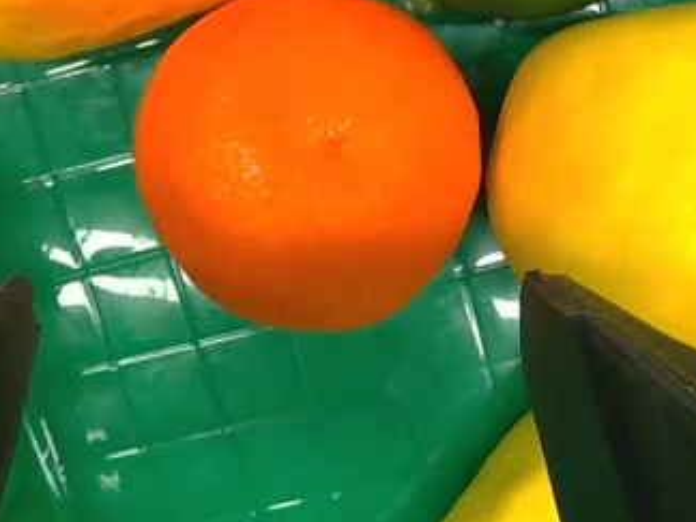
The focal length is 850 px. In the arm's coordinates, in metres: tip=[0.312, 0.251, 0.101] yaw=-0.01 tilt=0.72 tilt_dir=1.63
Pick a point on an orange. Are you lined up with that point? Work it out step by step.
Orange: at (310, 123)
Going straight down, the gripper lands at: (288, 279)
Gap right in the picture ≈ 0.005 m
Gap up in the picture ≈ 0.029 m
Picture right, in the arm's axes = (cos(yaw), sin(yaw)) = (cos(-0.01), sin(-0.01)) = (1.000, -0.010)
Picture up, in the arm's axes = (-sin(yaw), cos(yaw)) = (0.010, 1.000)
Move = gap right × picture right + gap up × picture up = 0.005 × (1.000, -0.010) + 0.029 × (0.010, 1.000) = (0.005, 0.029) m
Goal = tip + move = (0.312, 0.251) + (0.005, 0.029) = (0.317, 0.280) m
Distance to move = √(0.005² + 0.029²) = 0.029 m
Lined up (within 0.02 m)? 0.029 ≥ 0.02, so no
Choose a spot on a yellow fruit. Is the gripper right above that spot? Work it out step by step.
Yellow fruit: at (677, 170)
Going straight down, the gripper lands at: (288, 279)
Gap right in the picture ≈ 0.072 m
Gap up in the picture ≈ 0.021 m
Picture right, in the arm's axes = (cos(yaw), sin(yaw)) = (cos(-0.01), sin(-0.01)) = (1.000, -0.010)
Picture up, in the arm's axes = (-sin(yaw), cos(yaw)) = (0.010, 1.000)
Move = gap right × picture right + gap up × picture up = 0.072 × (1.000, -0.010) + 0.021 × (0.010, 1.000) = (0.072, 0.020) m
Goal = tip + move = (0.312, 0.251) + (0.072, 0.020) = (0.384, 0.271) m
Distance to move = √(0.072² + 0.020²) = 0.075 m
Lined up (within 0.02 m)? 0.075 ≥ 0.02, so no
